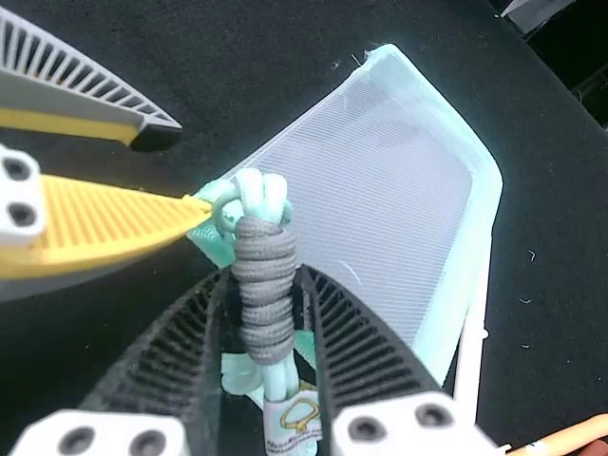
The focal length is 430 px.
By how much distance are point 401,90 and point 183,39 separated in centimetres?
15.3

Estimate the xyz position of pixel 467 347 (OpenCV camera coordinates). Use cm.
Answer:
(9.8, 7.2, 25.0)

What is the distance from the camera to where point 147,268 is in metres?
0.211

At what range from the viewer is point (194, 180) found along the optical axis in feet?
0.776

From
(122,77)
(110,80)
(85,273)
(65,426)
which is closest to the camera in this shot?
(65,426)

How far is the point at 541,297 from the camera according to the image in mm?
283

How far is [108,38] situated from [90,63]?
0.469 feet

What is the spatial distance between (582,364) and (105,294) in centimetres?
28.5

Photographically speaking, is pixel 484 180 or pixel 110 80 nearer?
pixel 110 80

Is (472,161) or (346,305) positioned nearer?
(346,305)

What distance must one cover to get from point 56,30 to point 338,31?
18.4 centimetres

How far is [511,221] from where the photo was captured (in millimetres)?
300

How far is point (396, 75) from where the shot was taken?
1.036 ft

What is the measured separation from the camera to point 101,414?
7.5cm

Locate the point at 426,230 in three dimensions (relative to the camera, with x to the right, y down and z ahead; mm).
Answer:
(81, 5, 274)

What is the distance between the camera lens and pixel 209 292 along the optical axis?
115 millimetres

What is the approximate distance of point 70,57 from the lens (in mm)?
128

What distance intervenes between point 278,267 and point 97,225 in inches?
1.83

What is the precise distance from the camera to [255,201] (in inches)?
4.55

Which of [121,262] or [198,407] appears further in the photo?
[121,262]

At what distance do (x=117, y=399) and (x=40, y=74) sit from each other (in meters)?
0.089

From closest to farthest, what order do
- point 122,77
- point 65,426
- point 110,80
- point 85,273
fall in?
point 65,426, point 85,273, point 110,80, point 122,77

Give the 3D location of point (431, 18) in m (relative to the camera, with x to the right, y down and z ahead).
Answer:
(0.110, -0.168, 0.356)
